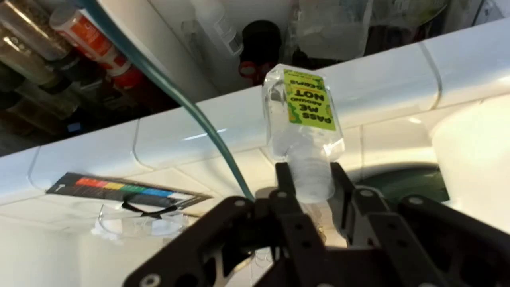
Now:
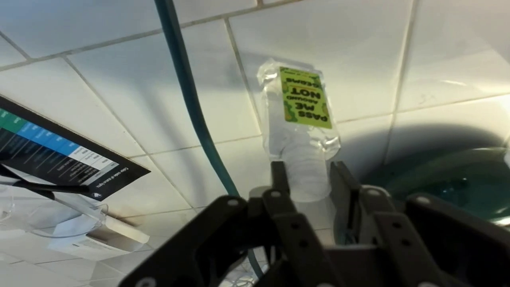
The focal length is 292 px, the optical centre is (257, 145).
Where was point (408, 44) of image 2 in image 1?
[361, 143]
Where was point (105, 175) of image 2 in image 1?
[186, 200]
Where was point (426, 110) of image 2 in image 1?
[381, 160]
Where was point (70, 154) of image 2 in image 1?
[166, 196]
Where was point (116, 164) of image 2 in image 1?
[193, 196]
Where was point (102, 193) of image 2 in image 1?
[183, 207]
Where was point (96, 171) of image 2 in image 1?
[181, 199]
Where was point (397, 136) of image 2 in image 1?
[366, 169]
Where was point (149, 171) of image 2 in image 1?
[213, 197]
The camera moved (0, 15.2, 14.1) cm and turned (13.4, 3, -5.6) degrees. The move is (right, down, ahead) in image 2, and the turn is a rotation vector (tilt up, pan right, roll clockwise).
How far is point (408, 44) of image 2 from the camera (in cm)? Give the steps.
Same point in image 1: (361, 143)
Lens distortion: small
Corrected for the turn = (361, 143) rotated by (-13.4, -3, 5.6) degrees = (343, 221)
Shift in y = 221 - 44 = 177 px
Pixels from centre = 221 - 145 = 76 px
Depth = (focal length * move down - pixels from centre * move ahead) / shift = (292 * 15.2 - 76 * 14.1) / 177 = (4438.4 - 1071.6) / 177 = 3366.8 / 177 = 19.0 cm
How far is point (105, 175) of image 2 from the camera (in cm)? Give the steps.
Same point in image 1: (186, 200)
Lens distortion: small
Corrected for the turn = (186, 200) rotated by (-13.4, -3, 5.6) degrees = (155, 268)
Shift in y = 268 - 175 = 93 px
Pixels from centre = 268 - 145 = 123 px
Depth = (focal length * move down - pixels from centre * move ahead) / shift = (292 * 15.2 - 123 * 14.1) / 93 = (4438.4 - 1734.3) / 93 = 2704.1 / 93 = 29.1 cm
